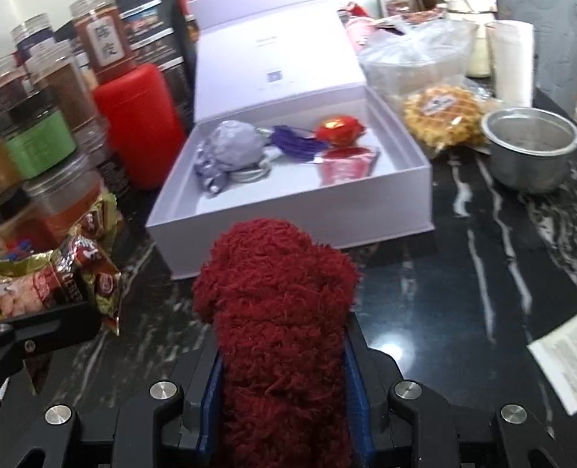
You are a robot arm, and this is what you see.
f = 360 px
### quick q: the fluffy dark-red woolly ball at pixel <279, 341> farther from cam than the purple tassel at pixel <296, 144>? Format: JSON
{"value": false}

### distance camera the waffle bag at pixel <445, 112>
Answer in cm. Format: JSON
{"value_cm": 33.3}

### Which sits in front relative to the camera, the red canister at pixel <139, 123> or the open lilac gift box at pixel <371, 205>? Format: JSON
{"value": "open lilac gift box"}

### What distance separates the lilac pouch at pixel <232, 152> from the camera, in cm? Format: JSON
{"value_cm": 38.0}

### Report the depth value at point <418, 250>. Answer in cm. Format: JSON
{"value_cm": 26.0}

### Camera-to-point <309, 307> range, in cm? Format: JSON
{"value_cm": 9.4}

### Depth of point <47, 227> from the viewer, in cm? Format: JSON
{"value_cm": 32.0}

